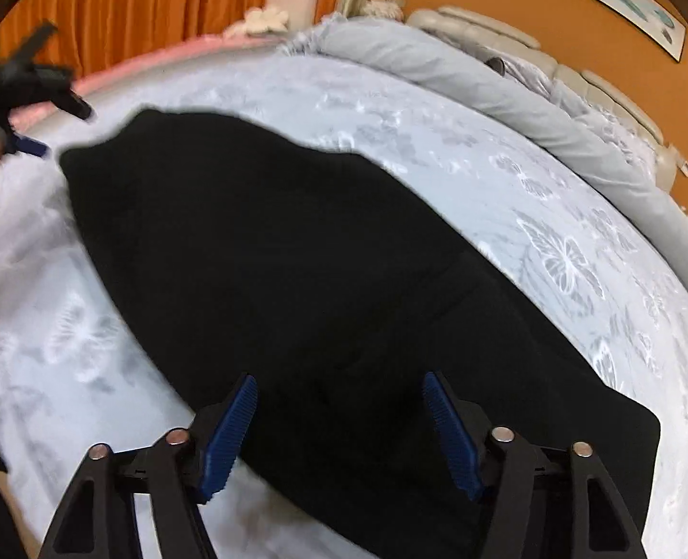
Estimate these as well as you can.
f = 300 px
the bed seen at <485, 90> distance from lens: 27.0 inches.
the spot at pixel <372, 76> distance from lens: 28.6 inches.
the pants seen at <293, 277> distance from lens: 6.4 inches.
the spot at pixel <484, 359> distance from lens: 5.7 inches.
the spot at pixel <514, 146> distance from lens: 21.1 inches.
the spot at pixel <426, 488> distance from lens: 4.2 inches.
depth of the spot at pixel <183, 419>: 4.6 inches.
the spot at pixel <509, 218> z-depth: 11.5 inches.
